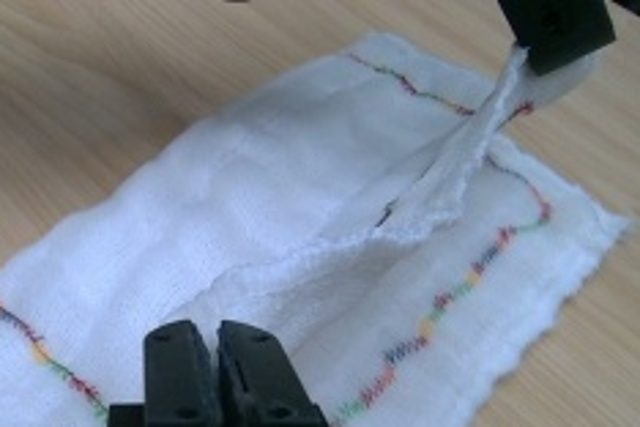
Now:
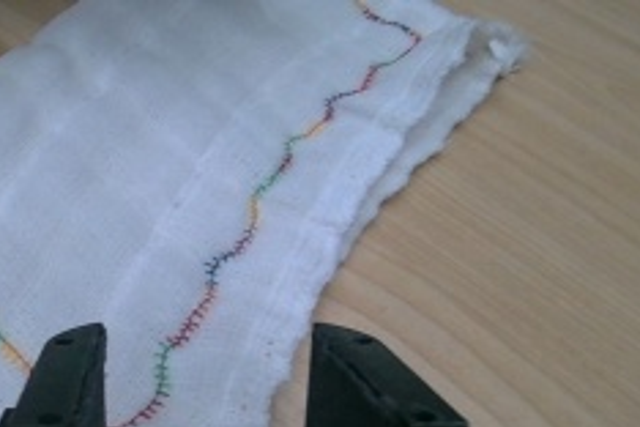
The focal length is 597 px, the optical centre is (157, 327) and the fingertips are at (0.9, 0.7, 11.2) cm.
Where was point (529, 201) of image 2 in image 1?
out of view
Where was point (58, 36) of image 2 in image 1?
[169, 158]
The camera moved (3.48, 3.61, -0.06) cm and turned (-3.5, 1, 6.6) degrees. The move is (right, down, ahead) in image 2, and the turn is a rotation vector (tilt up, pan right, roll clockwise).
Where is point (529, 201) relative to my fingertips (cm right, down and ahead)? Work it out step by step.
In image 1: out of view, so can't triangulate
Depth by eye ≈ 21.6 cm
Right of the camera = (x - centre x) * depth / focal length = (529 - 157) * 21.6 / 597 = 13.5 cm
Down from the camera = (y - centre y) * depth / focal length = (201 - 327) * 21.6 / 597 = -4.6 cm
Offset = (right, down, depth) - fingertips = (13.5, -4.6, 21.6) - (0.9, 0.7, 11.2) = (12.6, -5.3, 10.4) cm
Between the fingers? no
